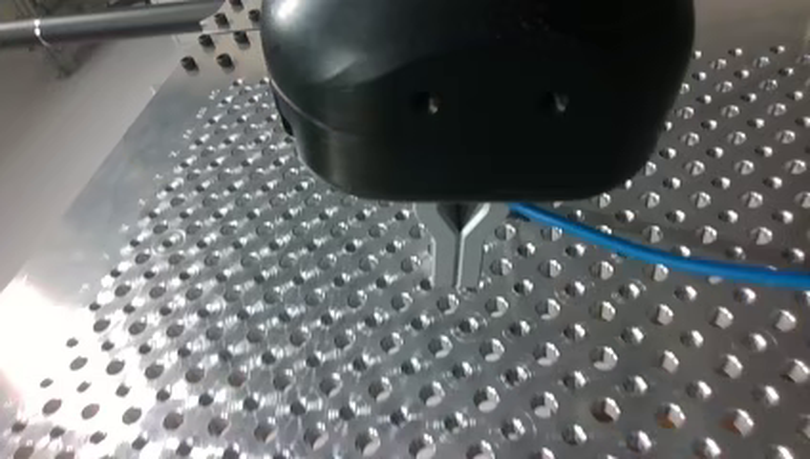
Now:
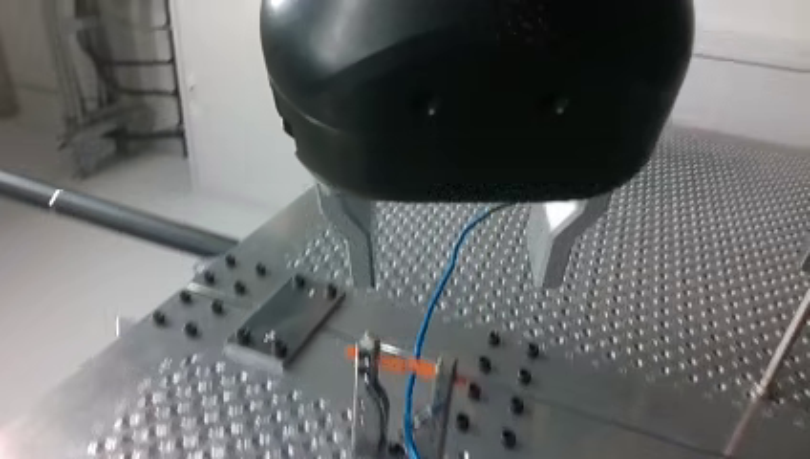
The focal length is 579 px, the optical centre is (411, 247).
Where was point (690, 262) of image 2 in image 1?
out of view
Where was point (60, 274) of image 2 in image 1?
[88, 167]
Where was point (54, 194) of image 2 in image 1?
[36, 23]
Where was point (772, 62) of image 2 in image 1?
out of view
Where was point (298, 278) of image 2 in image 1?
out of view
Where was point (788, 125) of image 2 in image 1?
out of view
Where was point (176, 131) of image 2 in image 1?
out of view
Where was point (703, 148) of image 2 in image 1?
out of view
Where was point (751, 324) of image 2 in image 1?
out of view
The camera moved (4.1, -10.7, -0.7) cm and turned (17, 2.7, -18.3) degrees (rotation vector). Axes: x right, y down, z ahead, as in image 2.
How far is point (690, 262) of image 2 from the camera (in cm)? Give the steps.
In image 1: out of view, so can't triangulate
Depth ≈ 58.3 cm
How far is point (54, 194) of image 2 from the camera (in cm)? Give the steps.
In image 1: (36, 23)
Lens distortion: small
With the camera's turn undone = (36, 23) rotated by (-17, -2.7, 18.3) degrees = (92, 98)
Disparity in y = 98 - 194 = -96 px
Pixels from centre = 98 - 247 = -149 px
Depth = (focal length · move down - pixels from centre · move ahead) / disparity = (579 · (-10.7) - (-149) · (-0.7)) / (-96) = (-6195.3 - 104.3) / (-96) = -6299.6 / (-96) = 65.6 cm
